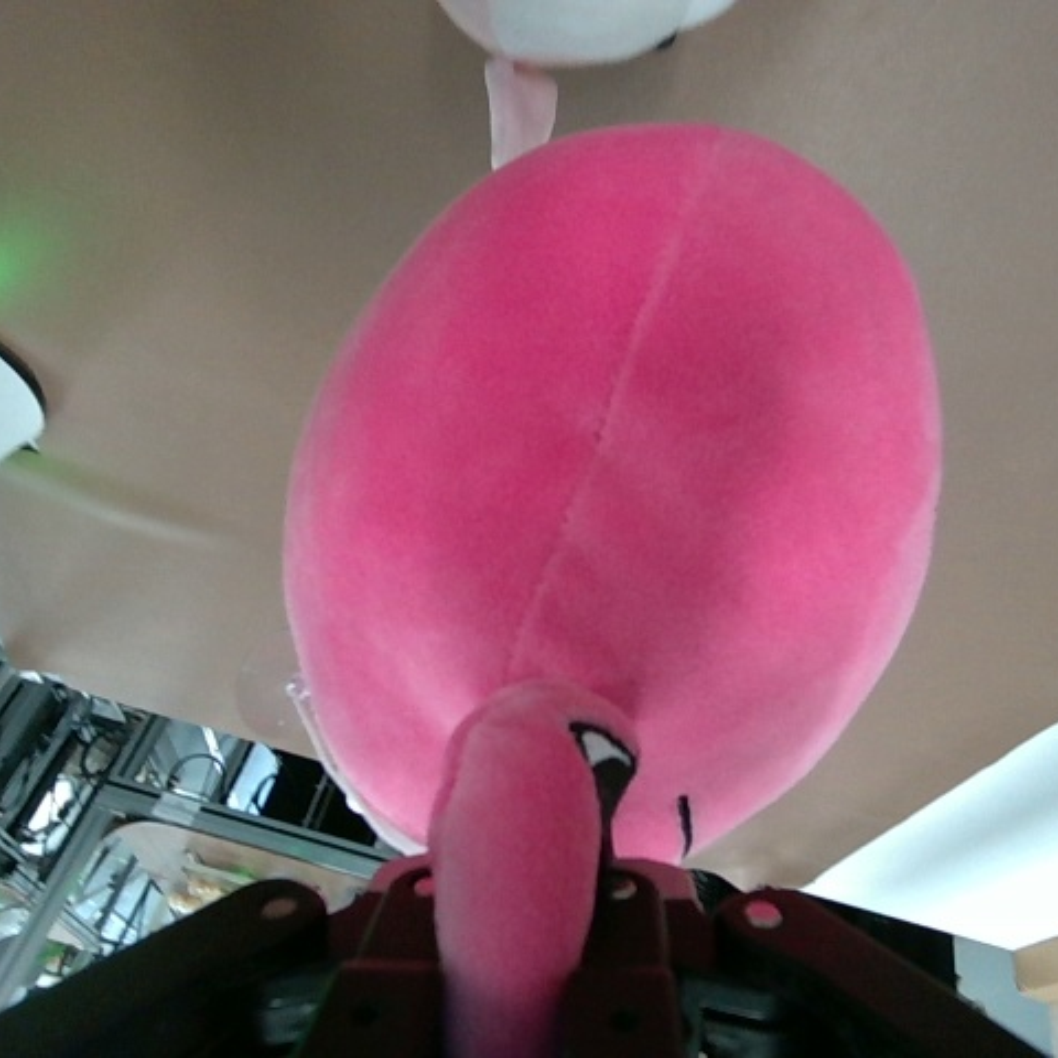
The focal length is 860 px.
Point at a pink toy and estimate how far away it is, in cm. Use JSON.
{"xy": [620, 461], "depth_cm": 15.4}
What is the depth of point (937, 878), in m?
1.160
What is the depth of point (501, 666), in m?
0.146
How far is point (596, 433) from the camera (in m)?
0.155
